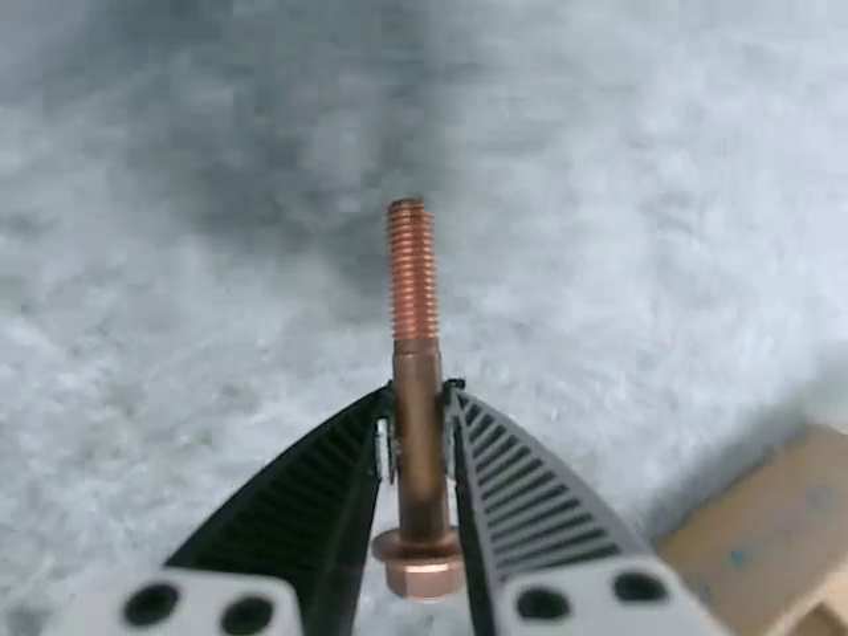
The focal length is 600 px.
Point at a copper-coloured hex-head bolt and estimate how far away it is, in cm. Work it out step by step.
Position in the image: (419, 553)
Opposite edges: (388, 224), (421, 599)
Size in the image = √((421 - 388)² + (599 - 224)²) = 376 px
Physical size ≈ 7.6 cm
Depth = focal length · physical size / size in the image = 600 · 7.6 / 376 = 12.1 cm
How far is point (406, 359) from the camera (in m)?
0.12
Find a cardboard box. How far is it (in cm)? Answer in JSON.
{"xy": [749, 573], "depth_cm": 23.6}
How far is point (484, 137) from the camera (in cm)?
16.4
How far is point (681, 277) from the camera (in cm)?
23.8
